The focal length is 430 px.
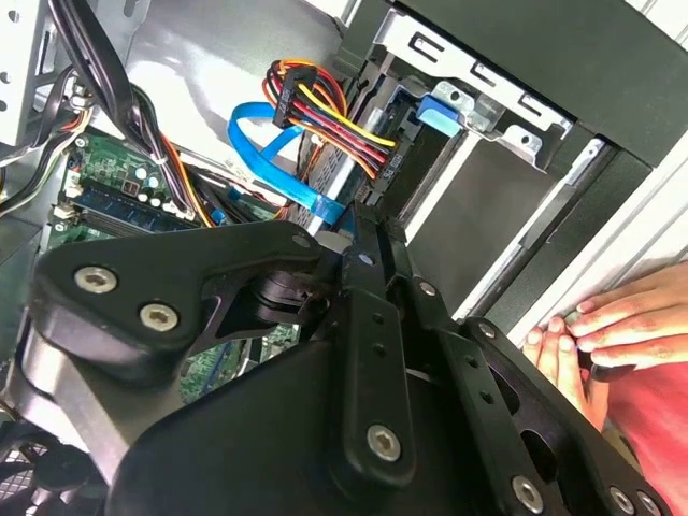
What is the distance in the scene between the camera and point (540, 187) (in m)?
0.204

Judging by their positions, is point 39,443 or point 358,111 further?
point 39,443

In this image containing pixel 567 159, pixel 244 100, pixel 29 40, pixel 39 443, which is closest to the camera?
pixel 29 40

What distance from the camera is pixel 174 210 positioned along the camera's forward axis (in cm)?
30.9

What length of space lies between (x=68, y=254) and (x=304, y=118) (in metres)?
0.117

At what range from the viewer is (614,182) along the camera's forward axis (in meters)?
0.168

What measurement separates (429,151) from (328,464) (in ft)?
0.463

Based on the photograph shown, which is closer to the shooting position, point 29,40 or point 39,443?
point 29,40

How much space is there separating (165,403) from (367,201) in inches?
5.25

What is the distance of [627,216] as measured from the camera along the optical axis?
386 mm

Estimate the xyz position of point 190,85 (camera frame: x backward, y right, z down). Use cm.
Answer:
(-29.8, -10.7, -11.9)

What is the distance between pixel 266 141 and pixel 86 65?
14.2cm

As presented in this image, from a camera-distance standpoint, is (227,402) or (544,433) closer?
(227,402)

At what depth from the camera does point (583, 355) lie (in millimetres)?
424

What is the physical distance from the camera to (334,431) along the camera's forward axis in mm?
67

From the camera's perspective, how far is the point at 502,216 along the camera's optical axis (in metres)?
0.227

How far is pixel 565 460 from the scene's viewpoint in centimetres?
9.1

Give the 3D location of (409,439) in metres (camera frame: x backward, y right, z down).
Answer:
(-0.068, 0.011, 0.029)

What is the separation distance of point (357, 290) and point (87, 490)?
348 mm

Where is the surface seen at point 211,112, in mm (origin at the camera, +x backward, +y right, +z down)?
(-308, -95, -103)

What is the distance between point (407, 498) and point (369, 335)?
0.030 m

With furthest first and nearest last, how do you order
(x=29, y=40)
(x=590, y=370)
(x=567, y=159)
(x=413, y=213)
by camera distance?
(x=590, y=370) > (x=413, y=213) > (x=567, y=159) > (x=29, y=40)

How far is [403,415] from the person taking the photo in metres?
0.071
